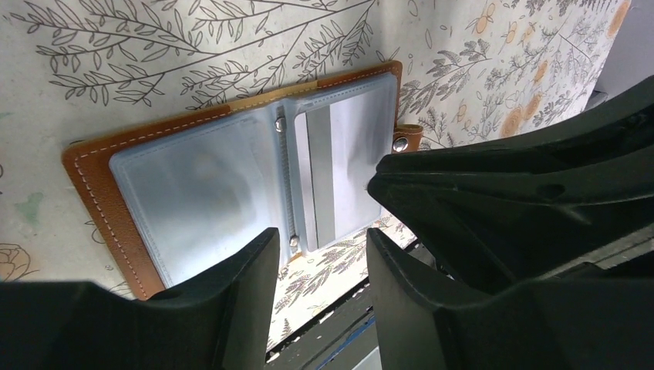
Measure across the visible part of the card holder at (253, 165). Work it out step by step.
True size ≈ 14.6 cm
Edge pixels: (98, 226), (390, 148)
Size in the image = sqrt((390 - 98)^2 + (226 - 148)^2) = 302 px
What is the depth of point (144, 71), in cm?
11.0
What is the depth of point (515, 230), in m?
0.140
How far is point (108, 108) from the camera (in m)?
0.108
